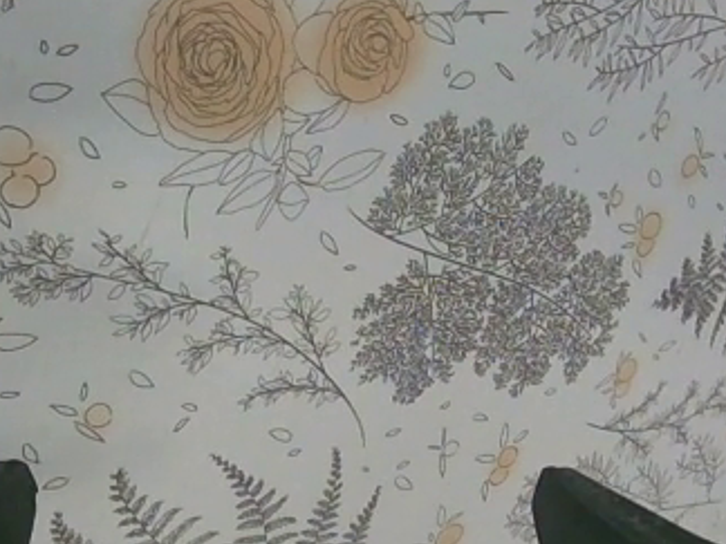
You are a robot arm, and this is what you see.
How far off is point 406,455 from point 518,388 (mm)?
49
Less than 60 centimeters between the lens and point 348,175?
Yes
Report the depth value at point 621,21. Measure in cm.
27.5
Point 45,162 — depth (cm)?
19.0
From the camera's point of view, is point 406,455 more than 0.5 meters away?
No
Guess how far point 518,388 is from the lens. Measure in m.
0.313
